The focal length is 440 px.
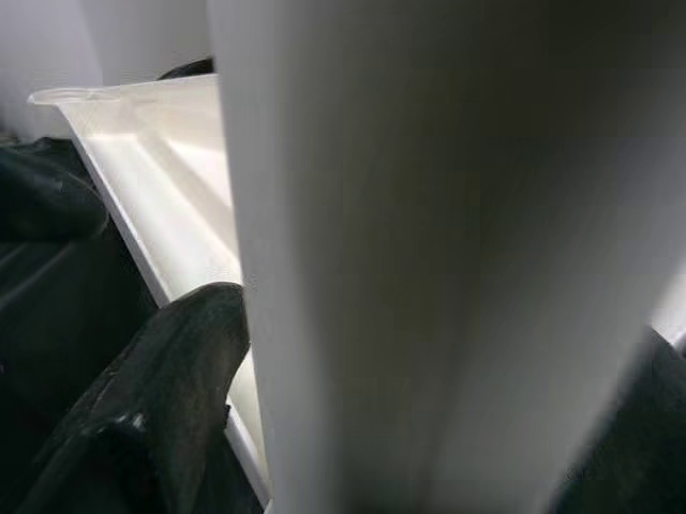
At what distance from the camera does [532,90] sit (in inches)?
1.53

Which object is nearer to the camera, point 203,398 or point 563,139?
point 563,139

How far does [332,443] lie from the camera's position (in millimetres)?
65

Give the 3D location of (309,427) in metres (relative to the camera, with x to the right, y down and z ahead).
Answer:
(-0.005, 0.027, 0.067)

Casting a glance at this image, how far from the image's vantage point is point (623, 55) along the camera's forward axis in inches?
1.59

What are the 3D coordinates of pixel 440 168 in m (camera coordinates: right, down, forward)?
(0.009, -0.008, 0.041)

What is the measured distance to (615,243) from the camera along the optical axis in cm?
5.2

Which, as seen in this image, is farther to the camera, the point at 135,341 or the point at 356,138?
the point at 135,341

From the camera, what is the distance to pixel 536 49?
38 millimetres

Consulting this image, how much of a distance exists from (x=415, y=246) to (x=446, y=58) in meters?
0.018

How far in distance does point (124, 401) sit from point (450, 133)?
0.051m

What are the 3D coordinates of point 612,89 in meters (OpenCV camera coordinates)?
(0.026, -0.016, 0.041)

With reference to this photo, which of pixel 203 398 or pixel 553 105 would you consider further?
pixel 203 398

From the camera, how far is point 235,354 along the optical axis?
0.257ft

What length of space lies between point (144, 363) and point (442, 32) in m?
0.056

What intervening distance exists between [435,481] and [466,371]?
0.060ft

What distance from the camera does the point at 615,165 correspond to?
45 millimetres

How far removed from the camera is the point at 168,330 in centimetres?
6.8

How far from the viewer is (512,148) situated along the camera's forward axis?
0.040m

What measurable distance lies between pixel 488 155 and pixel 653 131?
23mm

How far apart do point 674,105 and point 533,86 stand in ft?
0.073
